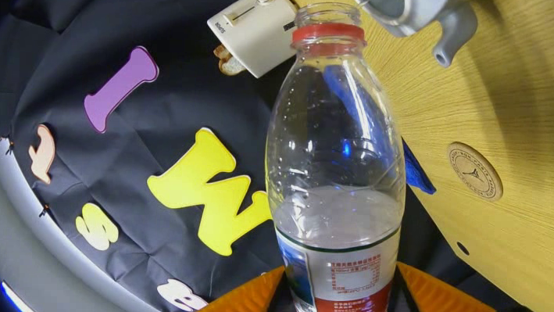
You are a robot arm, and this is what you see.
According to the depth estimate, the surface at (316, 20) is 8.8 centimeters from the camera.
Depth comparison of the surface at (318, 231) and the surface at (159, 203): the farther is the surface at (159, 203).
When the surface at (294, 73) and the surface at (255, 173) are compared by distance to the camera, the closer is the surface at (294, 73).
